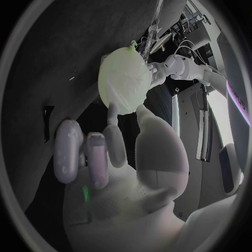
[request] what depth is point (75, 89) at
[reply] Roughly 6.3 in.
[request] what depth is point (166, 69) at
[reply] Roughly 10.8 in.
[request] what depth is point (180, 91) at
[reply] Roughly 74.2 in.
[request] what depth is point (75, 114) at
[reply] Roughly 10.5 in.
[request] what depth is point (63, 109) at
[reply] Roughly 6.1 in.
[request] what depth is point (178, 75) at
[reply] Roughly 10.4 in.
